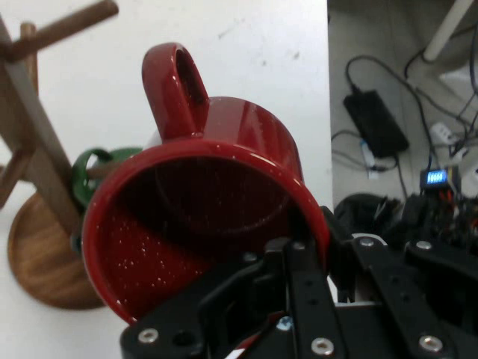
### will need to grip the power brick at (377, 123), how wide is it
around 96 millimetres

### As seen in the photo, which lies farther from the camera: the power brick at (377, 123) or the red mug at (208, 217)?
the power brick

### In three-dimensional space, how far apart are the mug tree at (33, 143) and the power brick at (377, 123)?
around 1016 millimetres

### Which of the mug tree at (33, 143) or the green mug at (80, 178) is the shorter distance from the camera?
the mug tree

### What is the maximum extent of the power brick at (377, 123)?
around 196 millimetres

